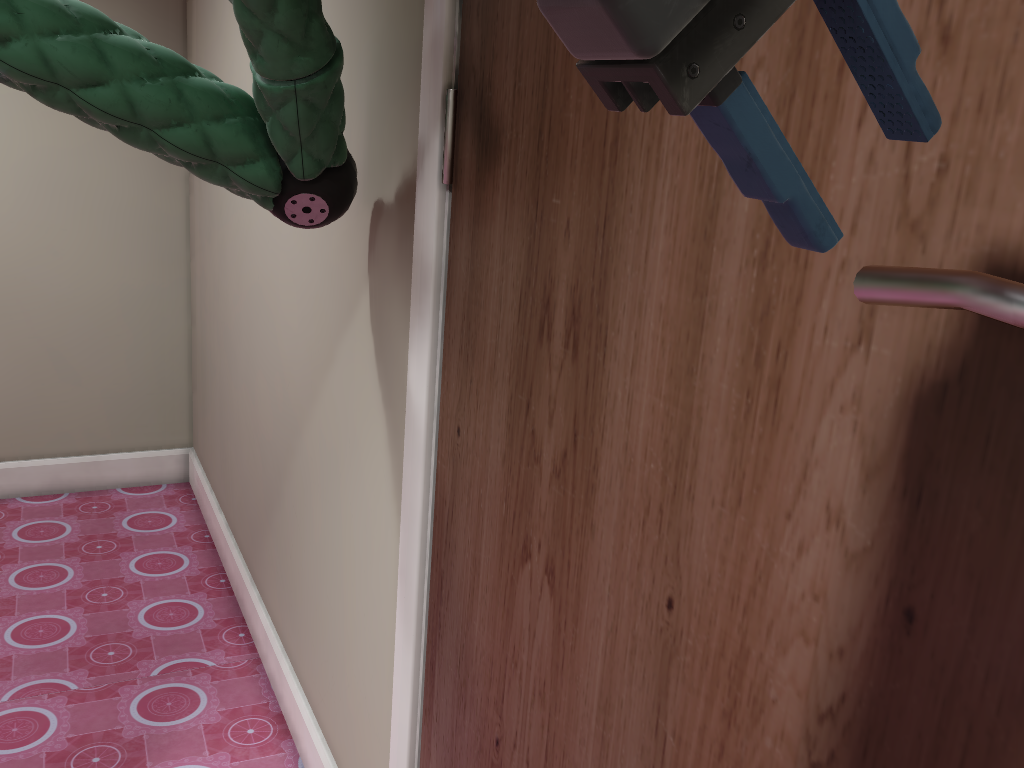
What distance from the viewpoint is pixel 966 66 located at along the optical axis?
0.428 meters

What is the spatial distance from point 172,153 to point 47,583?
1484 millimetres

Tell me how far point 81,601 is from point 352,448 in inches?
43.89

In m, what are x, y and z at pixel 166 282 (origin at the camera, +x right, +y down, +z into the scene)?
(-0.930, -0.273, 2.606)

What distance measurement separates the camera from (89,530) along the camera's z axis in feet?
7.941

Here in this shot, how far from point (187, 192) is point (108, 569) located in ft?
3.268

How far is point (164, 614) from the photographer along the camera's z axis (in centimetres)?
206.0

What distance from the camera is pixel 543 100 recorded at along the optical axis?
78.2cm

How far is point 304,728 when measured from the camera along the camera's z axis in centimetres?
160.5

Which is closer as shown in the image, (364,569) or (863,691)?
(863,691)

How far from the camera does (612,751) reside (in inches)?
28.99

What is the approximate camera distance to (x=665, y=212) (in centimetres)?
63.8

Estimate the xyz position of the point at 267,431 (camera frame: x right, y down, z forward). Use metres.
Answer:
(-0.459, 0.089, 1.819)

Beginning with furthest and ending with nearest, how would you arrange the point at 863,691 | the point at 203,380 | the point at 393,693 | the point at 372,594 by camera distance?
the point at 203,380, the point at 372,594, the point at 393,693, the point at 863,691

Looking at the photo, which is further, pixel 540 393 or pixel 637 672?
pixel 540 393

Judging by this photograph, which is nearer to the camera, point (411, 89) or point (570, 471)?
point (570, 471)

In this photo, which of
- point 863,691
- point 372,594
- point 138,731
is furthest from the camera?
point 138,731

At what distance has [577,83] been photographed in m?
0.732

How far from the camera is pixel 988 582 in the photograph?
432 millimetres

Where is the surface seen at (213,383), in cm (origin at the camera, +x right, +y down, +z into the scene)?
(-73.1, -0.1, 237.1)

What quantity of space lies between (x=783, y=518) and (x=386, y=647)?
0.787m

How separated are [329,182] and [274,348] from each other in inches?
27.31

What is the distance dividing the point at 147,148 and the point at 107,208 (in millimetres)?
1631
